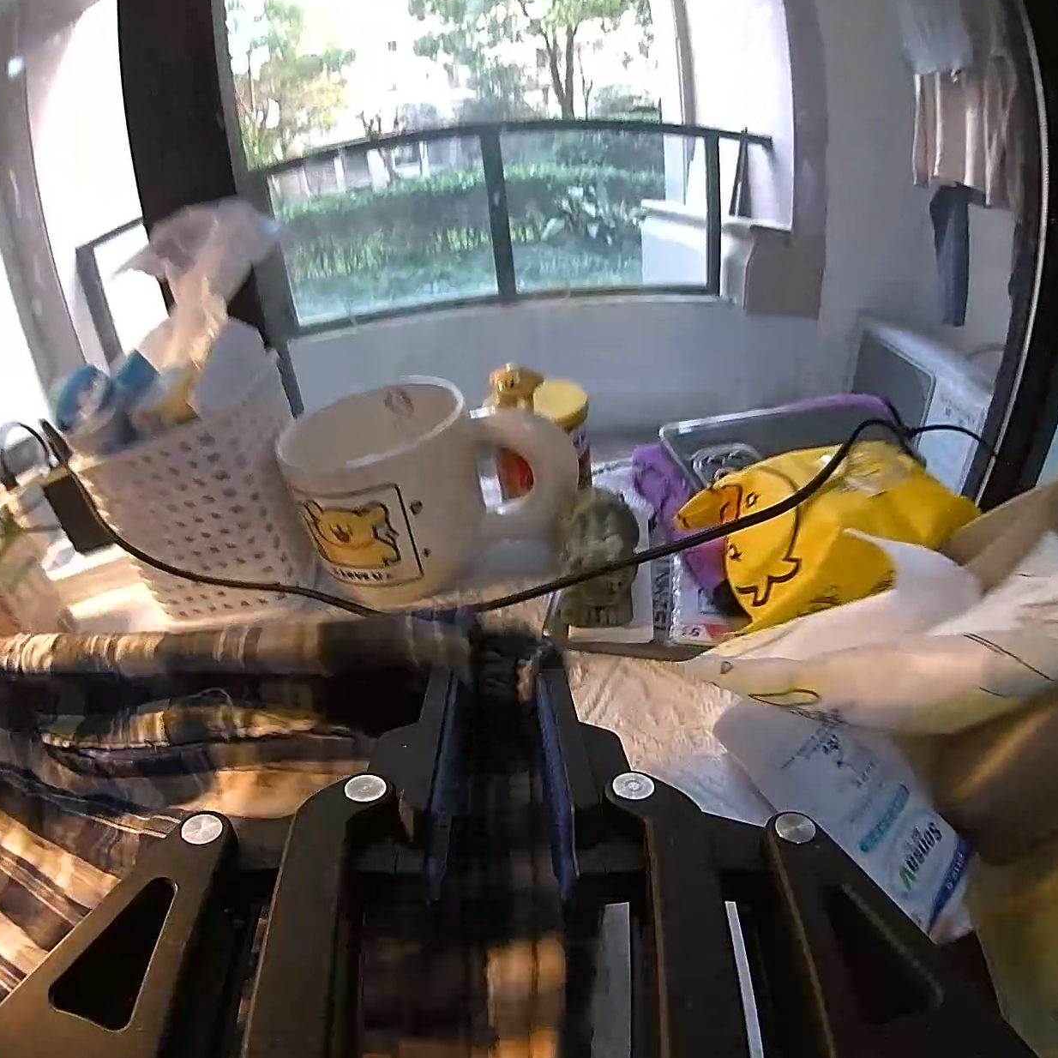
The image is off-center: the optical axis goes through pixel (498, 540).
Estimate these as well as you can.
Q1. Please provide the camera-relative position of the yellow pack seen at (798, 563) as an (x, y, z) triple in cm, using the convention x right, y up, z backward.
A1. (9.8, -0.3, -15.1)

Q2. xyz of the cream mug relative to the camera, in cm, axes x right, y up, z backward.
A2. (-5.0, 3.5, -22.0)

